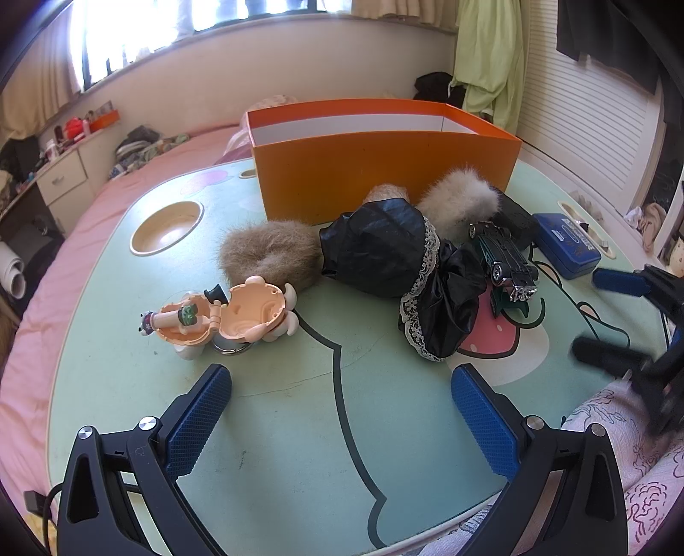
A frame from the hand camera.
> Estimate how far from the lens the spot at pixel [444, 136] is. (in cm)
The spot at pixel [444, 136] sits about 15.1cm away.
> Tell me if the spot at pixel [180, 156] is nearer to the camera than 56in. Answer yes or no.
Yes
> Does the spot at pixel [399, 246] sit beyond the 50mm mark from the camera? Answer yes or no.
Yes
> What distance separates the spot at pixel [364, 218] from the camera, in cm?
Somewhere near 11.7cm.
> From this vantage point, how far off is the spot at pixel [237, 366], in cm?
Approximately 11.6cm.
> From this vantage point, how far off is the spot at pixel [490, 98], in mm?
674mm.
